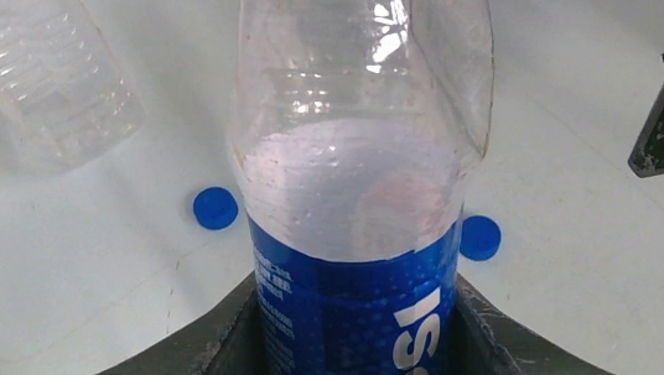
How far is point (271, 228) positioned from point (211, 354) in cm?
2.3

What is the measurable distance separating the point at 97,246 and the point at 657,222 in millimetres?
396

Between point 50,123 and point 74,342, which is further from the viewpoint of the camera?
point 50,123

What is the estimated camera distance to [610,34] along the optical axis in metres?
0.451

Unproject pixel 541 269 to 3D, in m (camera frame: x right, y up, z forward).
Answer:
(0.142, -0.055, 0.347)

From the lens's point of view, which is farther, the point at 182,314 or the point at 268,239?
the point at 182,314

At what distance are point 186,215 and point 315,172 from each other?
1.053 feet

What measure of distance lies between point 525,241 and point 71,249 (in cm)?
31.9

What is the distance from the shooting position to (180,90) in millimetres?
457

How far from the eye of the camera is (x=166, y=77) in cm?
46.6

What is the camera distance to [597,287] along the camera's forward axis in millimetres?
337

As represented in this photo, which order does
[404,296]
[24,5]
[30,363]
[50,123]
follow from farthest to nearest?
[50,123], [30,363], [24,5], [404,296]

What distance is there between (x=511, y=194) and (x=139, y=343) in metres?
0.272

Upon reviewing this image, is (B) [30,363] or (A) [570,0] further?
(A) [570,0]

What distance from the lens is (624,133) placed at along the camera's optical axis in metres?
0.398

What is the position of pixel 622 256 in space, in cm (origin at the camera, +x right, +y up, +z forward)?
(19.8, -4.7, 34.6)

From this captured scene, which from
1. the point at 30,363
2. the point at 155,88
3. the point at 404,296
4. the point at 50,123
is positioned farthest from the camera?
the point at 155,88

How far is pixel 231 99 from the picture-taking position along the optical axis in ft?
1.465

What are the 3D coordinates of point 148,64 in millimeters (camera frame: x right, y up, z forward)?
(-158, 105, 476)

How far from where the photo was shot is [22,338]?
0.355 metres

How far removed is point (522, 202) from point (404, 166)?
0.311 meters

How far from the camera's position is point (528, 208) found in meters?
0.371

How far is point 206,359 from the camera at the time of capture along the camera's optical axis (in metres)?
0.084
